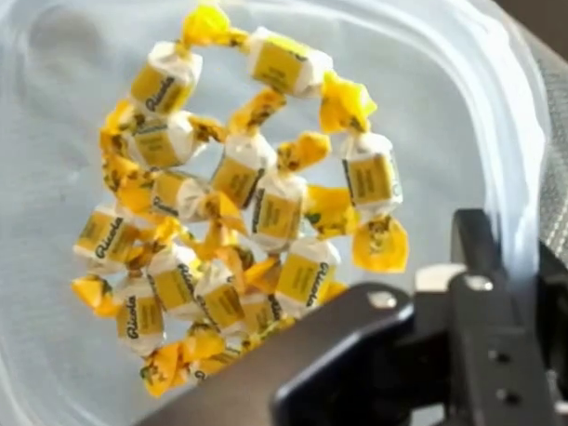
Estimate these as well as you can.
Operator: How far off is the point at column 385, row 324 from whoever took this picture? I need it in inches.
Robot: Looks like 4.5 inches.
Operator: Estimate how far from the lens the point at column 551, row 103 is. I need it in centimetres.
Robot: Roughly 41.9 centimetres.
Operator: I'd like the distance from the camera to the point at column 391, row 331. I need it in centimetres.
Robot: 11.5 centimetres from the camera.
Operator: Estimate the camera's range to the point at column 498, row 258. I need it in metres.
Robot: Close to 0.140 metres.
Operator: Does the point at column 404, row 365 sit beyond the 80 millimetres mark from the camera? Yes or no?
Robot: yes
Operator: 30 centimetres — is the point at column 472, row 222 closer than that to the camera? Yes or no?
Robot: yes
